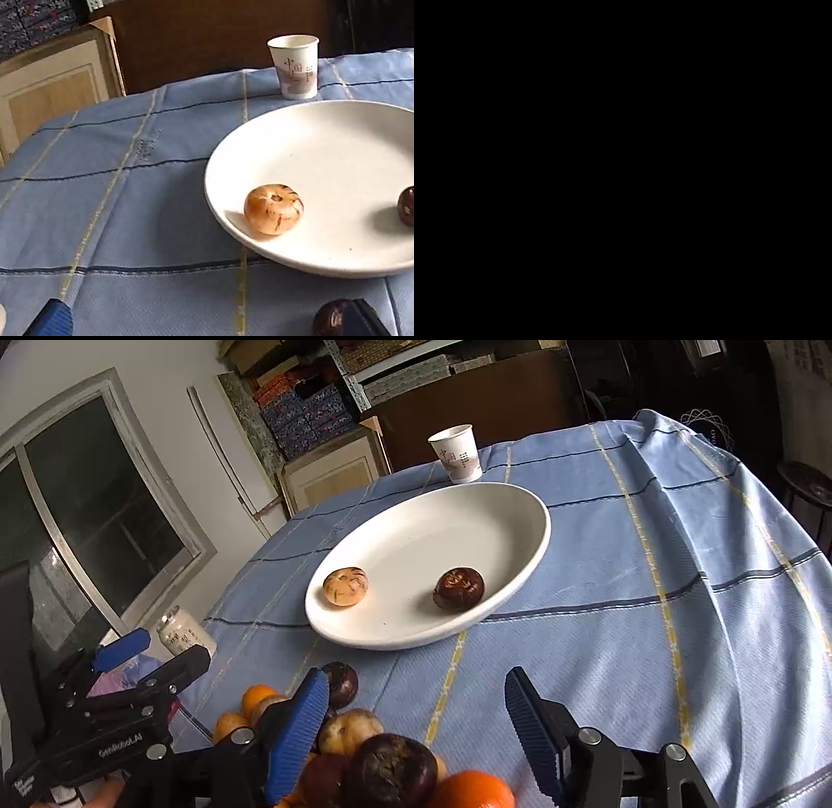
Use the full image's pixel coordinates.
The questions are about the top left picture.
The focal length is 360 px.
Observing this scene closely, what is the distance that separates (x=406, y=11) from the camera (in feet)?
3.46

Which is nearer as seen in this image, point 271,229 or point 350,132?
point 271,229

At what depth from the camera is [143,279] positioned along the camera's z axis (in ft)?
0.92

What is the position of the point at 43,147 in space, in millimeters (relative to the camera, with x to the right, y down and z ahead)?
(-267, -38, 551)

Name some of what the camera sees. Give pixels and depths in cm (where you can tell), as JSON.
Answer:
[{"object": "tan fruit", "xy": [273, 209], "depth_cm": 26.3}, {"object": "white plate", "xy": [341, 258]}, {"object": "paper cup", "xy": [294, 65], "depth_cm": 47.4}]

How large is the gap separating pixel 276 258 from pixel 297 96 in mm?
331

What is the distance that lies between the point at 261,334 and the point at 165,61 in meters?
1.22

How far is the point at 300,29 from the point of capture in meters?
1.22

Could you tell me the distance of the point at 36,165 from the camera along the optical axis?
50.4cm

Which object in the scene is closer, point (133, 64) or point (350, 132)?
point (350, 132)

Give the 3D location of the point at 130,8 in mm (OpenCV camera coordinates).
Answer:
(-278, -597, 1232)

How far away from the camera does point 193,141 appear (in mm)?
459

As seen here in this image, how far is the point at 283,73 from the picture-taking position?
0.49 m

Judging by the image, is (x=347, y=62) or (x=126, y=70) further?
(x=126, y=70)

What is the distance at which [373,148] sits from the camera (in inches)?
14.02

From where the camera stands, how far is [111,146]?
50.3 centimetres

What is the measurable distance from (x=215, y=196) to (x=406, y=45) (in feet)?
3.88

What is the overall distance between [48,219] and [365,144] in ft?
1.19
